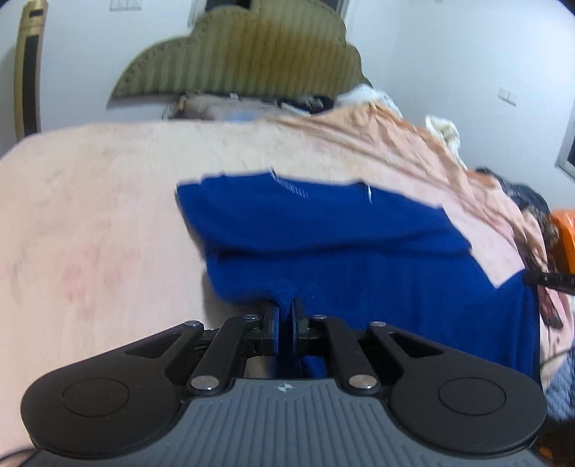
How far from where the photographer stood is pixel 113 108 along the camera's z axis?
41.36 inches

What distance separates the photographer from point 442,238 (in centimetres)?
38.8

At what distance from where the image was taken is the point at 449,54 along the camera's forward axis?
1.556 m

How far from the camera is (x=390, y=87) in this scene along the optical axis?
2.098 metres

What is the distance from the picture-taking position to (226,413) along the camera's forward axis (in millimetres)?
49

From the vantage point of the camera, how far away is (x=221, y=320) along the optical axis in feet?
0.665

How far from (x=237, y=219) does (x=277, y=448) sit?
27.1 centimetres

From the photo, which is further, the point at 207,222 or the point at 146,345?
the point at 207,222

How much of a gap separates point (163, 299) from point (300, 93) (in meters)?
1.830

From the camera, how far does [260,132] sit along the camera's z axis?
658 mm

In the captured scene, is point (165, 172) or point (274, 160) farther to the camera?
point (274, 160)

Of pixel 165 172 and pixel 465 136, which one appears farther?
pixel 465 136

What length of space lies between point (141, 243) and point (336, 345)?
0.237m

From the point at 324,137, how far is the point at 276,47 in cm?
110.3

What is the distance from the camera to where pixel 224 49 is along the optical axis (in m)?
1.190

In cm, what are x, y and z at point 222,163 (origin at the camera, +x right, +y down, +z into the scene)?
(-10.7, -13.0, 44.7)

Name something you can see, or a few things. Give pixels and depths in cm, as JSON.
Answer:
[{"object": "olive headboard", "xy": [244, 54], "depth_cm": 127.4}]

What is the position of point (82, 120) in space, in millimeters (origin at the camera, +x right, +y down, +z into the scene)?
(-1012, -593, 973)
